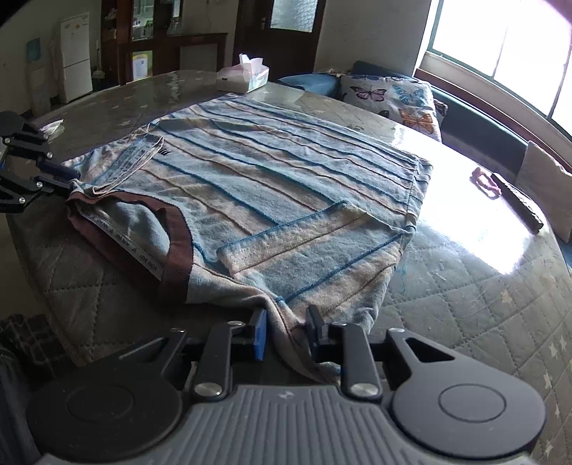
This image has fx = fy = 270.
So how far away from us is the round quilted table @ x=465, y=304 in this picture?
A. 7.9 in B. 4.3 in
A.
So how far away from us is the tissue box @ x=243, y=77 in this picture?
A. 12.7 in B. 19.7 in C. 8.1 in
B.
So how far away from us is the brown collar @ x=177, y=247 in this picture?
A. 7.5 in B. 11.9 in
A.
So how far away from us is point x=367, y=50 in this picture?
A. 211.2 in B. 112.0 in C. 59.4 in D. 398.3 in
C.
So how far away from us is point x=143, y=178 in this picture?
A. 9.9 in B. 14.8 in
A.
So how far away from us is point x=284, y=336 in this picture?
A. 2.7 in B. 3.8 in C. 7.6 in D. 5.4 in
D.
